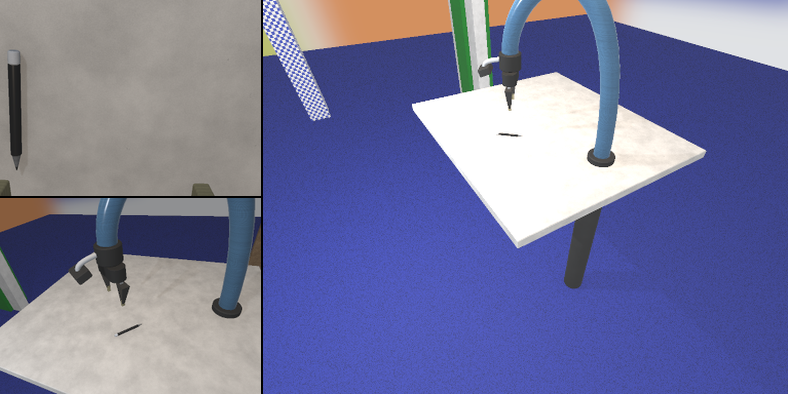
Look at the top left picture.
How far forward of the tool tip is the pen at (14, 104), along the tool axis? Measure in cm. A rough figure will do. About 8 centimeters.
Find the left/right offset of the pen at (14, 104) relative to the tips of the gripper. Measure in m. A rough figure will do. Left 0.07 meters.
